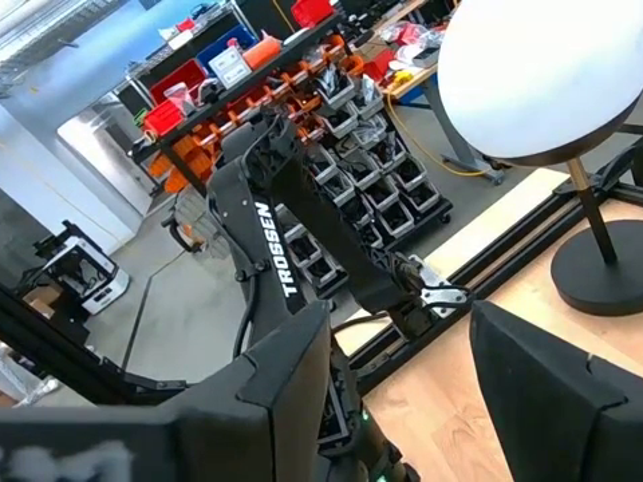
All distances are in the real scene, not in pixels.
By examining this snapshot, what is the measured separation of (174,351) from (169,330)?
1.312ft

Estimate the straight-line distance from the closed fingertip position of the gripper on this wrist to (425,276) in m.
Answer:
0.65

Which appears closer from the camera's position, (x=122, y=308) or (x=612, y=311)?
(x=612, y=311)

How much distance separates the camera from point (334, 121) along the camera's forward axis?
83.22 inches

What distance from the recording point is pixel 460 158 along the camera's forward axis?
2.58 metres

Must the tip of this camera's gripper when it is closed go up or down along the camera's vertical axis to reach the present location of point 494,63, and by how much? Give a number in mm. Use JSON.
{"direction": "up", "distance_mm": 184}

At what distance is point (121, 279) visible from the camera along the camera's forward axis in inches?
192.14

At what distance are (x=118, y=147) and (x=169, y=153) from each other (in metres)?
3.27

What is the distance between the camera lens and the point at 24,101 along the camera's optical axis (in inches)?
184.79

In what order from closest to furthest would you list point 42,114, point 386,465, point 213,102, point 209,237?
point 386,465 < point 213,102 < point 209,237 < point 42,114

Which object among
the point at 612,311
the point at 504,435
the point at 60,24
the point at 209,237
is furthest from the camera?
the point at 60,24

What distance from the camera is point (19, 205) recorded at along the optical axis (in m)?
4.78

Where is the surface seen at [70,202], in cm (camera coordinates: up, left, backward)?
(42.2, 275.8, -498.2)

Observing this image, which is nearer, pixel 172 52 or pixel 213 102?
pixel 213 102

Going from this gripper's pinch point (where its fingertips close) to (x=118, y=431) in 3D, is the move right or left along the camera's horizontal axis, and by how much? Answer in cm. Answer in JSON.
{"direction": "left", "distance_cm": 3.6}

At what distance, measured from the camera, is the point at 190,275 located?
409.7 centimetres

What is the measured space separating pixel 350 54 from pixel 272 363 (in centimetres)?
220.0

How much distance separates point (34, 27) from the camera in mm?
4121

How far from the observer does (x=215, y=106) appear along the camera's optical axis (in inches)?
79.53

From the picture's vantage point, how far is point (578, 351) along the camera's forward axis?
7.2 cm

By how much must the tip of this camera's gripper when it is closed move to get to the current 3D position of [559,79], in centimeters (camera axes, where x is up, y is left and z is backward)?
(16.2, -19.0, -25.5)

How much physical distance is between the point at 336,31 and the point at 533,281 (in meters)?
1.77

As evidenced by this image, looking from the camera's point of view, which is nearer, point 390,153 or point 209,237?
point 390,153

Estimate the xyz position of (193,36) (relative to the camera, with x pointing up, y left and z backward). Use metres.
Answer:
(1.663, 1.032, -3.601)

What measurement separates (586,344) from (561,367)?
1.704ft

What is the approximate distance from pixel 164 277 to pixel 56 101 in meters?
2.20

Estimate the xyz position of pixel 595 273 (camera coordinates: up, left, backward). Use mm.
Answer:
(-42, -352, -526)
